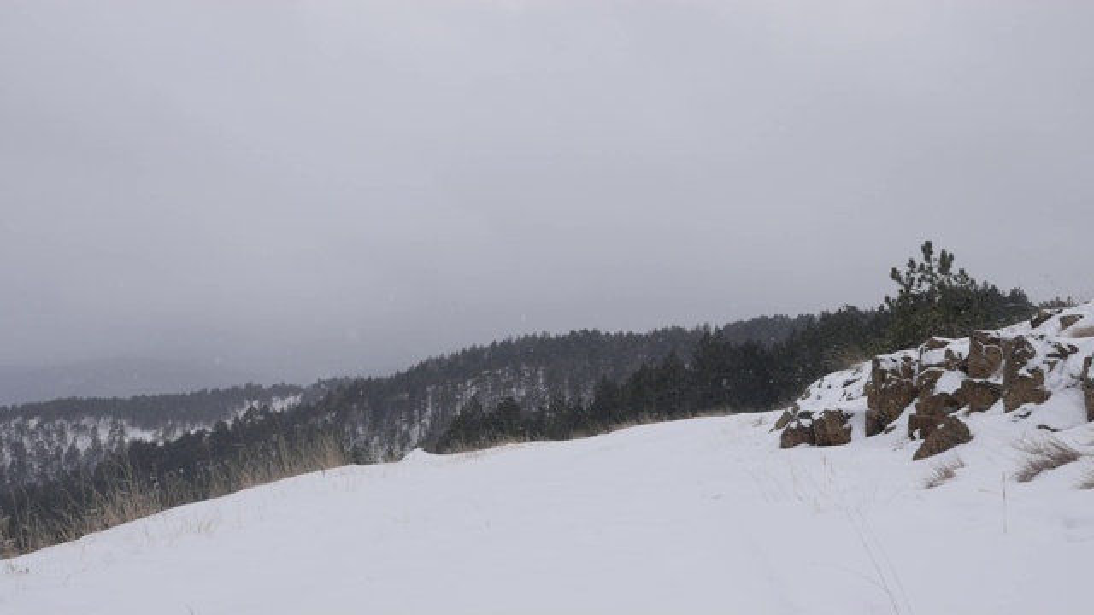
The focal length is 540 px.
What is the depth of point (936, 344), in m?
6.191
